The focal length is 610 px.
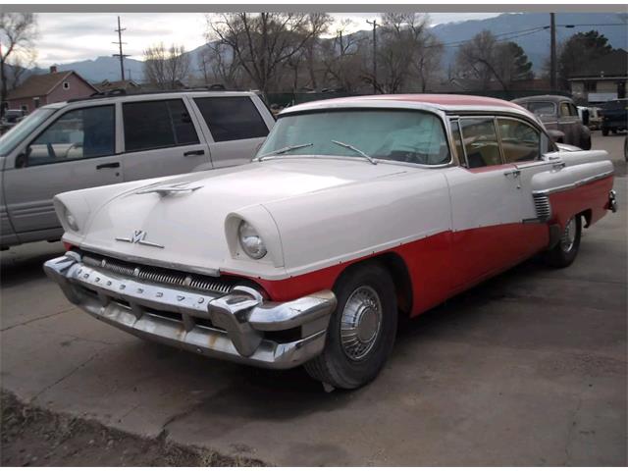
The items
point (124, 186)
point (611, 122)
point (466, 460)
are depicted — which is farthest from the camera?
point (611, 122)

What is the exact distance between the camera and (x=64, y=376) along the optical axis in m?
3.87

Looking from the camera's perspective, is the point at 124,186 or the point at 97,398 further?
the point at 124,186

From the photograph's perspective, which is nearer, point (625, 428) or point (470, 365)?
point (625, 428)

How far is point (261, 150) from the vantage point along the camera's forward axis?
4.83 m

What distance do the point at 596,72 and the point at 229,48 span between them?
132 ft

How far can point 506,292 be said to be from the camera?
205 inches

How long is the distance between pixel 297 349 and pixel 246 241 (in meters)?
0.57

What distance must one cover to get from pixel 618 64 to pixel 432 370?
64.1m

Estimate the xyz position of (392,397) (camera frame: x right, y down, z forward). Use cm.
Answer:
(43, 89, 333)

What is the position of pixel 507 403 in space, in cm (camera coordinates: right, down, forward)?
(103, 89, 323)

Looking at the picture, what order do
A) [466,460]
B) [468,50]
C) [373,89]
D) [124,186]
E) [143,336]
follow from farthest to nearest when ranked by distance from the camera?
[468,50]
[373,89]
[124,186]
[143,336]
[466,460]

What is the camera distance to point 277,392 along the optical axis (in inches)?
138

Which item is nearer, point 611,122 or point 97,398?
point 97,398

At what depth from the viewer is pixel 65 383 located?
3.77 meters

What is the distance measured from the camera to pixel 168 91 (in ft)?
23.8

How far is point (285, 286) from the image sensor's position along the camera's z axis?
288 centimetres

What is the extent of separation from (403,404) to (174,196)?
1.74m

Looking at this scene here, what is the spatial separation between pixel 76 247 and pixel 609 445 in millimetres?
3249

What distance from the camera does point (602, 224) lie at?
8.11m

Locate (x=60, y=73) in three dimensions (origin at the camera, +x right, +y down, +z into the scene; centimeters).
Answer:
(-2521, -1614, 6062)

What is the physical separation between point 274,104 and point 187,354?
30.0m

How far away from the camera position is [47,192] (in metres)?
6.27
